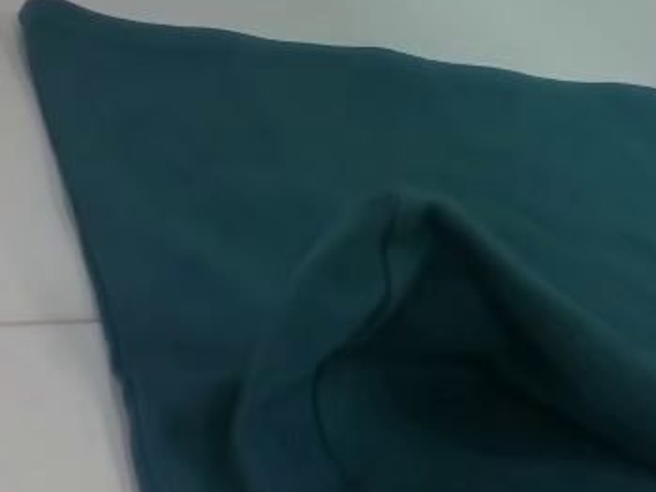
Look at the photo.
Report the depth value at the shirt at pixel (557, 305).
32 centimetres.
Pixel (367, 357) and pixel (446, 153): which one is nearer to the camera?
Pixel (367, 357).
What's the range from the camera to pixel (425, 2)?
67 centimetres.
